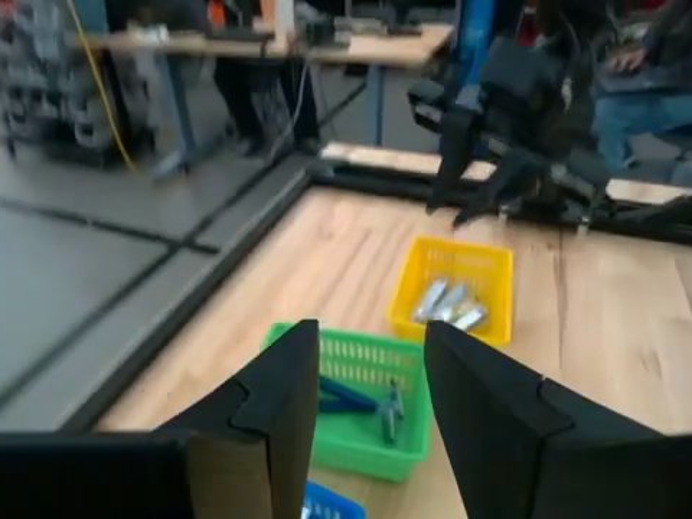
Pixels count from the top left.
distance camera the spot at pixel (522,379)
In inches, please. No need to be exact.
I'd say 3 in.
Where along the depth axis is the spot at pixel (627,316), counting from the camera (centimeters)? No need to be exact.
Looks like 52 cm.
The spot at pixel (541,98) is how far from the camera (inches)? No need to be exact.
That's 14 in.
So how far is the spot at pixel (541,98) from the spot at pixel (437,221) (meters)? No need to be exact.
That's roughly 0.35 m.
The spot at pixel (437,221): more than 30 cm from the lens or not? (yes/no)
Yes.
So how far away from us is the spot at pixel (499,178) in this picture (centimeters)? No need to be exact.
Depth: 38 cm.
